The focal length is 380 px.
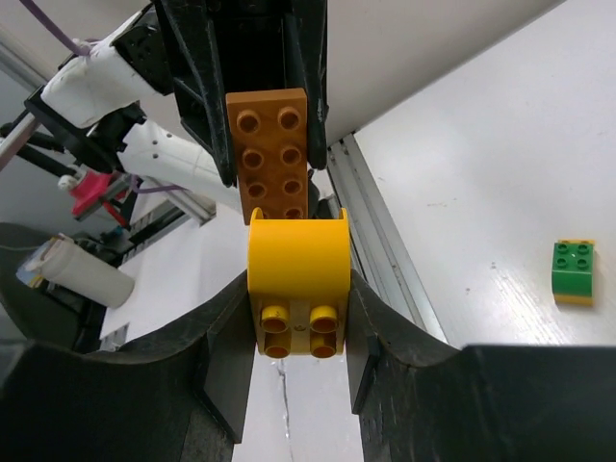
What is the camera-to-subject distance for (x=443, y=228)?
49.8 cm

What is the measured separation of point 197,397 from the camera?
0.235ft

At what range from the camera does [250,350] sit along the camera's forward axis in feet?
0.41

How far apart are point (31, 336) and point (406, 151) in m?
1.68

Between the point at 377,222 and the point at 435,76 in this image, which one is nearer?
the point at 377,222

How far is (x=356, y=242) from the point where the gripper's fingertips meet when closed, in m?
0.43

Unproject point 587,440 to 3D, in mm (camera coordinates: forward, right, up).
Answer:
(29, 21, -16)

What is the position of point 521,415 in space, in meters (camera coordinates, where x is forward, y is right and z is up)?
(0.030, 0.016, -0.015)

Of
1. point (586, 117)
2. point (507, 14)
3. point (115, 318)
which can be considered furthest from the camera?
point (115, 318)

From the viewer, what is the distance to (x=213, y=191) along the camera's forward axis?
490mm

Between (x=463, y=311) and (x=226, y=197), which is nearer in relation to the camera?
(x=463, y=311)

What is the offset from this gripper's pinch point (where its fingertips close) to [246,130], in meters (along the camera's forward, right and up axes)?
(0.001, -0.022, 0.058)

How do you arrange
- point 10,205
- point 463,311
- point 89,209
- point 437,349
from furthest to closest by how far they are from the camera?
point 10,205, point 89,209, point 463,311, point 437,349

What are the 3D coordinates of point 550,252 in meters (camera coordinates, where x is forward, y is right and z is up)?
(0.404, 0.252, -0.026)

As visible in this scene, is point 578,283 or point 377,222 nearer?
point 578,283

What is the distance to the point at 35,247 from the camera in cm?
232.5

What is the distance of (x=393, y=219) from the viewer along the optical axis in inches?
21.87

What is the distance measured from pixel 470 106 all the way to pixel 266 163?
0.54 metres

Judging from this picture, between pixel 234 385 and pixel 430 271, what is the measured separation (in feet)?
1.33

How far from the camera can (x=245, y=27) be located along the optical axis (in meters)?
0.19

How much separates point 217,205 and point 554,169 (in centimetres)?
65.9

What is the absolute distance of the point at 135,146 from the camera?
47.3 cm

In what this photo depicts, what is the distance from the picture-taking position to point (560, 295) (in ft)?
1.18

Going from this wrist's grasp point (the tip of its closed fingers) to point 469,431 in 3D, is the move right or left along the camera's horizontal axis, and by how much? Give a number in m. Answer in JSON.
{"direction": "right", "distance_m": 0.020}

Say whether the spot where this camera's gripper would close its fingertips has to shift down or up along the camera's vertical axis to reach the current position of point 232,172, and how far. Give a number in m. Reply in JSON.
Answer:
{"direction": "up", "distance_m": 0.042}

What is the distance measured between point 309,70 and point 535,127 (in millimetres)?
464

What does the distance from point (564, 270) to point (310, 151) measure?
0.31m
